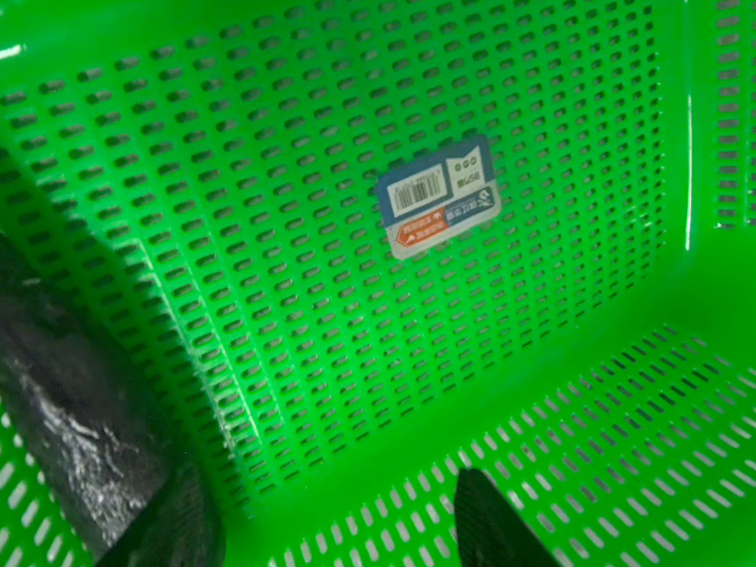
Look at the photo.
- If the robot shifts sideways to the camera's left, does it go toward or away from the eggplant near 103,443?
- toward
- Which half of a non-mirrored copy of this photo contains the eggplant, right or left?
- left
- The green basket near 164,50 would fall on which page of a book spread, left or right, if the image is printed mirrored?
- right
